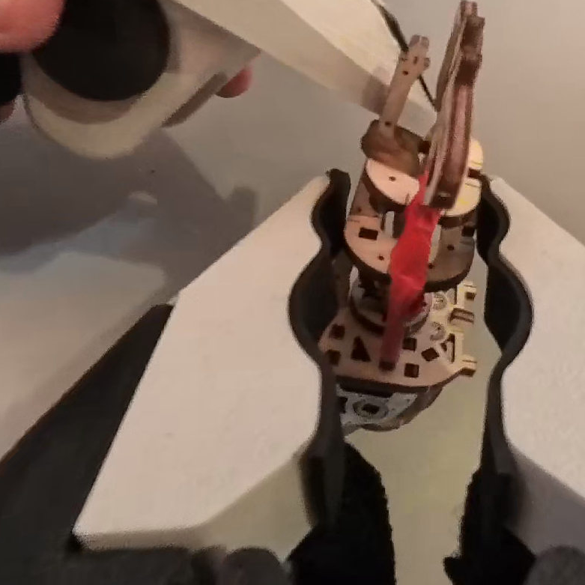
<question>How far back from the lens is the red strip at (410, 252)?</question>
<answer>11.2 centimetres.</answer>
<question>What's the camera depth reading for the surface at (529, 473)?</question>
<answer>6.6 centimetres.</answer>
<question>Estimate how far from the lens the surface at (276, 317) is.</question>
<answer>9.4 centimetres.</answer>
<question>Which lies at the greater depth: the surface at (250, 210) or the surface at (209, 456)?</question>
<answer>The surface at (250, 210).</answer>
